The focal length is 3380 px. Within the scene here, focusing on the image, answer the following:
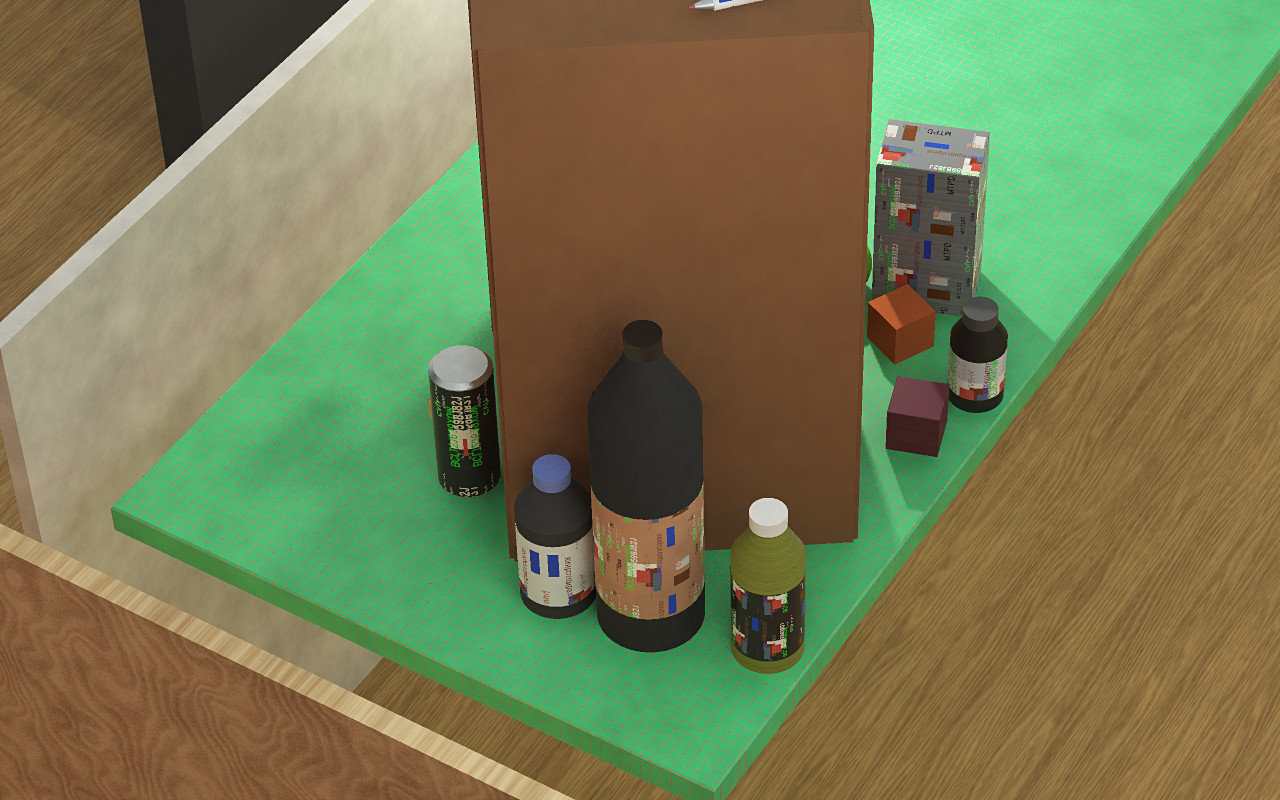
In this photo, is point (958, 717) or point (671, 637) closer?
point (671, 637)

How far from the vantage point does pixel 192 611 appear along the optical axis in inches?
125.64

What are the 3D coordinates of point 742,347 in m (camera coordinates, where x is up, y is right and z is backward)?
(0.041, 0.080, -2.625)

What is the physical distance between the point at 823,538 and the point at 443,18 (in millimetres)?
712

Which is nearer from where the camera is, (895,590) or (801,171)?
(801,171)

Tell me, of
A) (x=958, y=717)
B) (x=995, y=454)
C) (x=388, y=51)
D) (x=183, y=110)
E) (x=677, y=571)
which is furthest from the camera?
(x=183, y=110)

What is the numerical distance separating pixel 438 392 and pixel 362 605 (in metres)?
0.18

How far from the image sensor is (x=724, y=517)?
9.051 feet

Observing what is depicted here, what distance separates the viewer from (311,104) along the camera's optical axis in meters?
3.04

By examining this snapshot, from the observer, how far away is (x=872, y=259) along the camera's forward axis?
9.954 feet

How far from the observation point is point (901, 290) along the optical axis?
294.2cm

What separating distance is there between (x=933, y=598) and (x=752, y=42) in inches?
52.06

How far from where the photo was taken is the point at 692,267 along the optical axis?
256.3 centimetres

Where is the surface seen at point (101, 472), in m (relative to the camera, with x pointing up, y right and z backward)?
(-0.064, -0.472, -2.959)

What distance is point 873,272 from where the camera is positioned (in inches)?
116.71

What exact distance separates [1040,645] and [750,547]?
3.391 feet

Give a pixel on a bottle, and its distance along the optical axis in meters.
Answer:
[647,497], 2.581 meters

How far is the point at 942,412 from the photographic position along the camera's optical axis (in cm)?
283.7
